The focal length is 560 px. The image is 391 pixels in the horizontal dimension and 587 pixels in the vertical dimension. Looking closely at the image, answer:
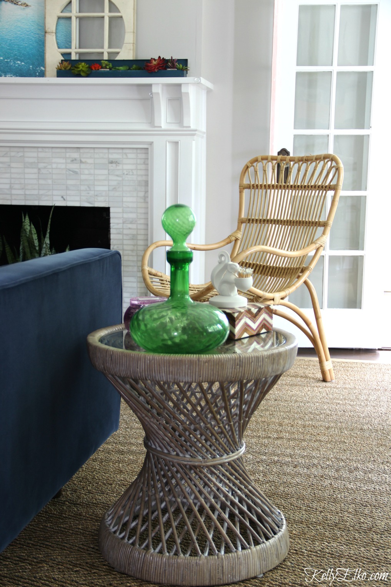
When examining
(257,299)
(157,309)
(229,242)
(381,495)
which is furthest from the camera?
(229,242)

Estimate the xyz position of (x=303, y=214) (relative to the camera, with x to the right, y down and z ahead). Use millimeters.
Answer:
(522, -381, 2717)

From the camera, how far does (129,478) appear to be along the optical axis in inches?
63.7

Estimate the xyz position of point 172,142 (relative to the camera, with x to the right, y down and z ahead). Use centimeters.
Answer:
(-13, -84, 312)

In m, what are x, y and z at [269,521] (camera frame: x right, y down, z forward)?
(0.17, 0.52, 1.27)

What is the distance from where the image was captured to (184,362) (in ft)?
3.43

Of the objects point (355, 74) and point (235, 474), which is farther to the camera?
point (355, 74)

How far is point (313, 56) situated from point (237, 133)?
0.57 metres

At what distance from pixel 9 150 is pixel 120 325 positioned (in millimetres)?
2242

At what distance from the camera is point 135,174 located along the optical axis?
319cm

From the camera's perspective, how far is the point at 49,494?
4.23 ft

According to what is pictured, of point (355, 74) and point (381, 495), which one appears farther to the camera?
point (355, 74)

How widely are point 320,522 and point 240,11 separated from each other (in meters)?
2.76

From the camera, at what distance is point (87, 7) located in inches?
125

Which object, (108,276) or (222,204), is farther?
(222,204)

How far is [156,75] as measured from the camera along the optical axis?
3012mm

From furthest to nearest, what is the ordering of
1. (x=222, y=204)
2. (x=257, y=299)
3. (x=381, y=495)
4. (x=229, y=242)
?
(x=222, y=204)
(x=229, y=242)
(x=257, y=299)
(x=381, y=495)

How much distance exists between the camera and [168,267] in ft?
10.3

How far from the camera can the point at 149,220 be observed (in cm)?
320

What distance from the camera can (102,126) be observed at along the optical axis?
3.12m

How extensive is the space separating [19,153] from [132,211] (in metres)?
0.75

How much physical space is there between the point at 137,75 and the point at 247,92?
0.63 m

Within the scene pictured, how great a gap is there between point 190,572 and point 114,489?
0.46m
